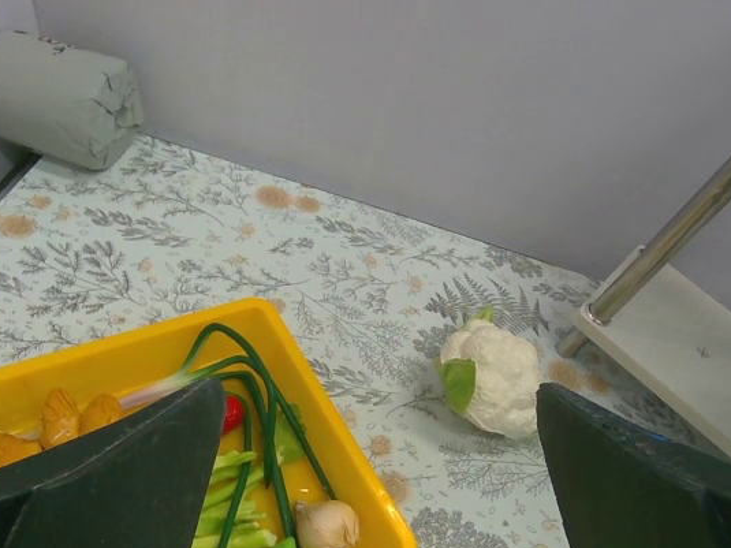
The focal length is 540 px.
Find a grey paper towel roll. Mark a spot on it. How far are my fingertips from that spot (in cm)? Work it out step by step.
Where the fingertips would meet: at (379, 395), depth ≈ 14.9 cm
Grey paper towel roll: at (62, 100), depth ≈ 49.5 cm
Forward = object depth - fingertip depth = 49.5 - 14.9 = 34.6 cm
Right of the fingertips ≈ -30.0 cm
Down from the fingertips ≈ -23.3 cm
Straight-line distance = √(forward² + right² + down²) = √(34.6² + (-30.0)² + (-23.3)²) = 51.4 cm
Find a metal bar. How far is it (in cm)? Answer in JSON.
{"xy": [693, 219], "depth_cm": 45.7}
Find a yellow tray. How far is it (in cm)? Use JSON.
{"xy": [2, 399], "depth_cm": 35.6}
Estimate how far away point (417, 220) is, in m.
0.683
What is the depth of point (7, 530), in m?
0.065
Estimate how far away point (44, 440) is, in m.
0.361
